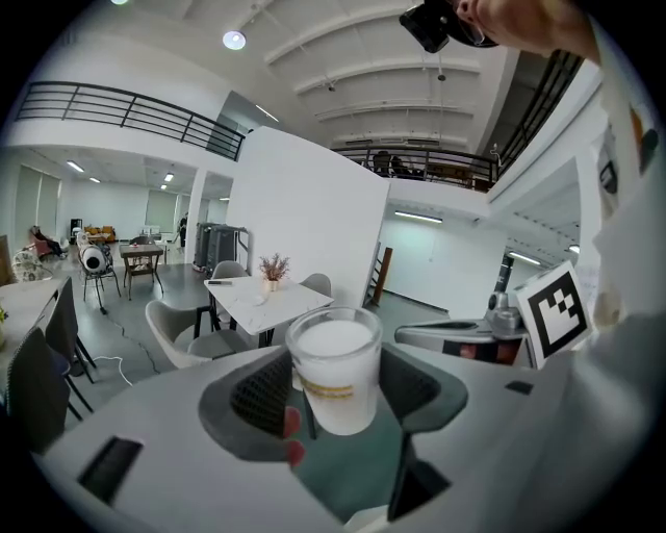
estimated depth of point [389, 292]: 4.5 meters.
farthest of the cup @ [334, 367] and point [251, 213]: Point [251, 213].
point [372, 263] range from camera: 1.9 meters.
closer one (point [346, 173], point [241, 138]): Point [346, 173].
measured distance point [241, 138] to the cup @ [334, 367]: 5.4 meters.
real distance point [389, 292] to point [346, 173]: 3.5 meters.
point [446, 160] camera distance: 2.6 meters.
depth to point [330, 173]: 2.1 meters.
